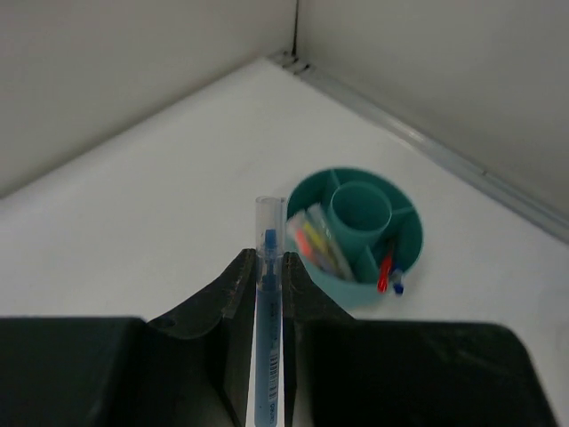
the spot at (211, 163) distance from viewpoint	0.51 meters
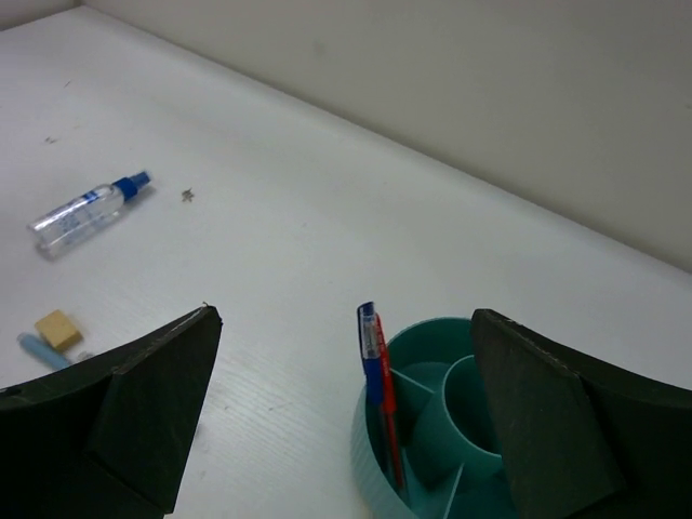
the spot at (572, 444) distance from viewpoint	0.08 meters
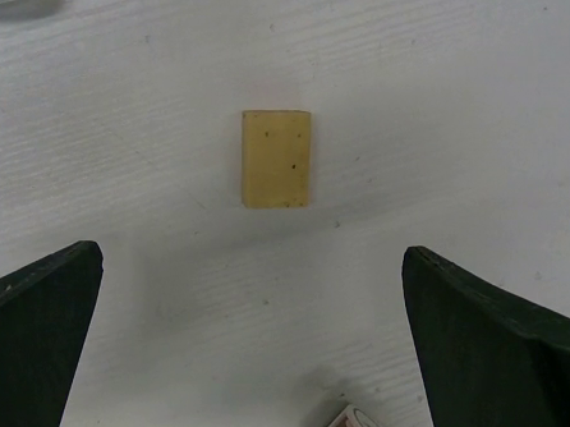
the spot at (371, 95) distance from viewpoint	0.18 meters
